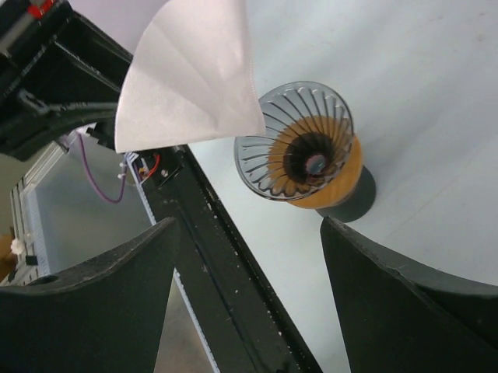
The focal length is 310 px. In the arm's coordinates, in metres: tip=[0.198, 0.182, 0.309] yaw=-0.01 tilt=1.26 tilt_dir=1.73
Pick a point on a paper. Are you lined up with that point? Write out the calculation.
Paper: at (189, 92)
Spot straight below the gripper: (361, 265)
Offset right in the image ≈ -0.044 m
Offset up in the image ≈ 0.090 m
Image right, in the arm's axes = (cos(yaw), sin(yaw)) = (cos(-0.01), sin(-0.01)) = (1.000, -0.010)
Image up, in the arm's axes = (-sin(yaw), cos(yaw)) = (0.010, 1.000)
Move = offset right * image right + offset up * image up = -0.044 * (1.000, -0.010) + 0.090 * (0.010, 1.000) = (-0.043, 0.090) m
Target = tip + move = (0.198, 0.182) + (-0.043, 0.090) = (0.155, 0.272) m
Distance to move = sqrt((-0.043)^2 + 0.090^2) = 0.100 m
Lined up (within 0.02 m)? 0.100 >= 0.02, so no
